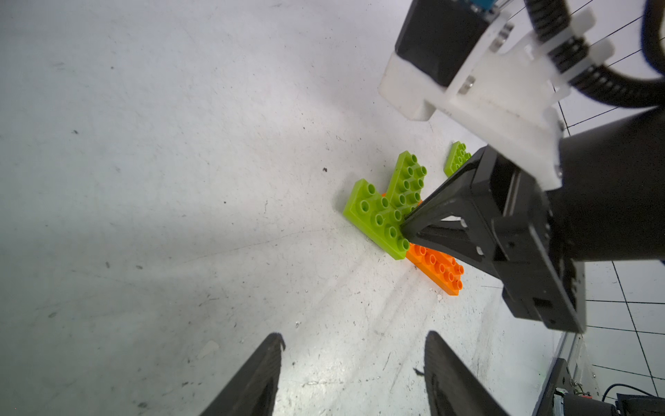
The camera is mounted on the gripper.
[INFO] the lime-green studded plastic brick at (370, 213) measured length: 2.5 inches
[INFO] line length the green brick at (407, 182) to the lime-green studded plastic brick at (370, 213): 2.1 inches
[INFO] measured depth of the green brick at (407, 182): 8.2 inches
